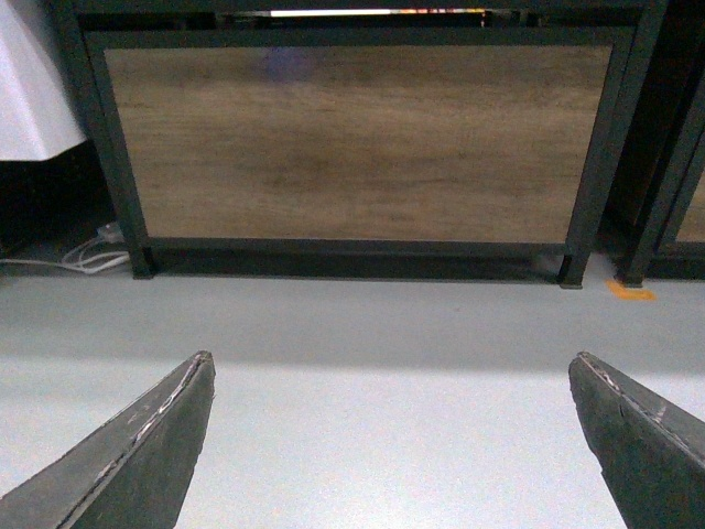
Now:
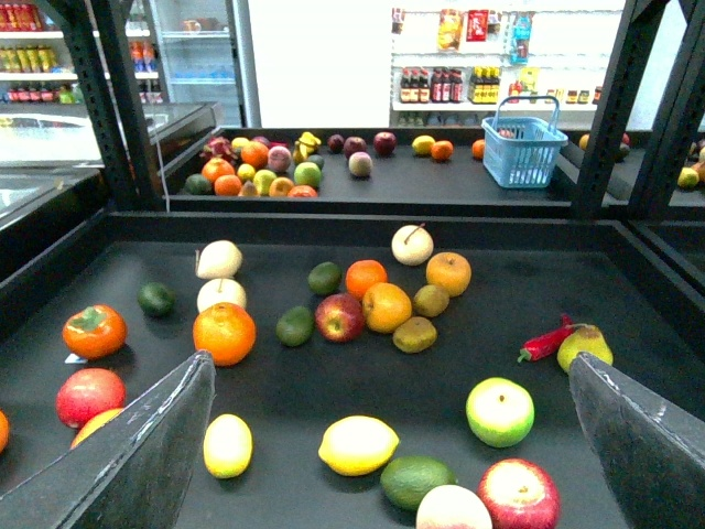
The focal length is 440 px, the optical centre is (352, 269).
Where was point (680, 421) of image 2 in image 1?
on the gripper
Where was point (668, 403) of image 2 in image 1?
on the gripper
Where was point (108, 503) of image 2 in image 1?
on the gripper
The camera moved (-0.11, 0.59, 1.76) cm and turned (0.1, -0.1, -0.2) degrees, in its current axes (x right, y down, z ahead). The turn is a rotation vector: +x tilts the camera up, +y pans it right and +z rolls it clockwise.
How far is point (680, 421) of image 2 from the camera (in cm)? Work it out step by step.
In image 1: it moves with the camera, so can't triangulate
Depth by eye ≈ 7.4 cm
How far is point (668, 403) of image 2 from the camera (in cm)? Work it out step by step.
In image 1: it moves with the camera, so can't triangulate
Depth by eye ≈ 7.8 cm
